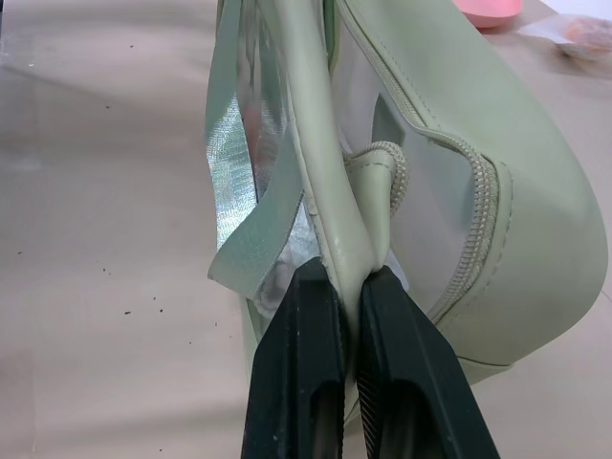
### Tell which is farther away: the spot at pixel [123, 357] or the spot at pixel [427, 72].
The spot at pixel [123, 357]

### What is the distance between the camera and the spot at pixel [445, 100]?
10.9cm

### Tell me the distance from the camera to the spot at pixel [464, 159].
8.9cm

### If I'm looking through this camera, how far away is the spot at pixel [273, 333]?
6.7cm

### Tell me whether the spot at pixel [42, 103] is closer to the camera than the spot at pixel [349, 28].
No

### I want to know how far the spot at pixel [123, 357] is from the spot at pixel [42, 103].
22.3cm

### need distance the spot at pixel [445, 100] to the spot at pixel [427, 72]
1.4cm

